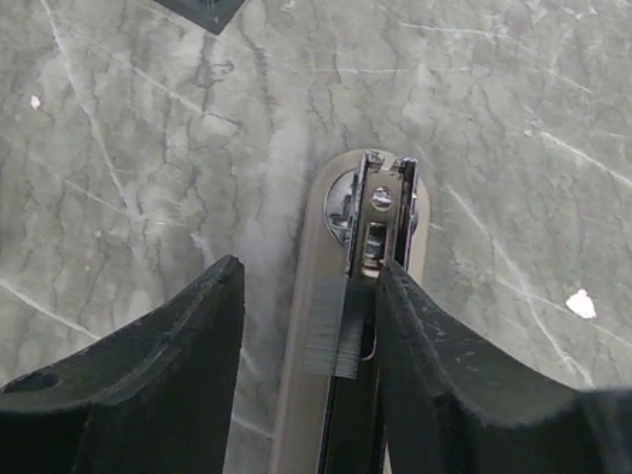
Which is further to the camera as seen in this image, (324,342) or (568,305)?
(568,305)

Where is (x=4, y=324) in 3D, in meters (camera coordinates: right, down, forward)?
(-0.086, 0.024, 0.174)

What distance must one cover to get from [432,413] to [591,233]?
0.141 meters

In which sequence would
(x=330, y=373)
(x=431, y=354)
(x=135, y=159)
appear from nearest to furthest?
(x=431, y=354), (x=330, y=373), (x=135, y=159)

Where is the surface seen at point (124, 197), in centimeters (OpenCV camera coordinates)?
(-5.8, -1.2, 18.6)

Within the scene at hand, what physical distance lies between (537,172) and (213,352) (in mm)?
130

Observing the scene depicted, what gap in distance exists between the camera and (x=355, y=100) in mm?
201

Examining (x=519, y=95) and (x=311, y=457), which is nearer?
(x=311, y=457)

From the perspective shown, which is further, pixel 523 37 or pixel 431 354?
pixel 523 37

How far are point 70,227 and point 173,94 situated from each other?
52mm

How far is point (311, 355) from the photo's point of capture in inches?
6.03

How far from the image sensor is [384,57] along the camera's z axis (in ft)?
0.677

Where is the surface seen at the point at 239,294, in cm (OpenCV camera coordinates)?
(-1.9, 1.4, 15.5)

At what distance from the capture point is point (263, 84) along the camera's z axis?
20.0 cm

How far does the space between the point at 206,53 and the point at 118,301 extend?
85 mm

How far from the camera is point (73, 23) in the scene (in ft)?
0.654

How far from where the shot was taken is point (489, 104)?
0.205m

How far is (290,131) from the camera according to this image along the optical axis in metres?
0.196

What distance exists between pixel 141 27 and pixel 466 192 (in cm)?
12.0

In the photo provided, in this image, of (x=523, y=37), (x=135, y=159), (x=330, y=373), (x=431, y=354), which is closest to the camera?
(x=431, y=354)

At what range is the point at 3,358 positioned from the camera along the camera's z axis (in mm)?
172

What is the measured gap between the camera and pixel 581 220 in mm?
197

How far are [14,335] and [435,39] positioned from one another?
162mm
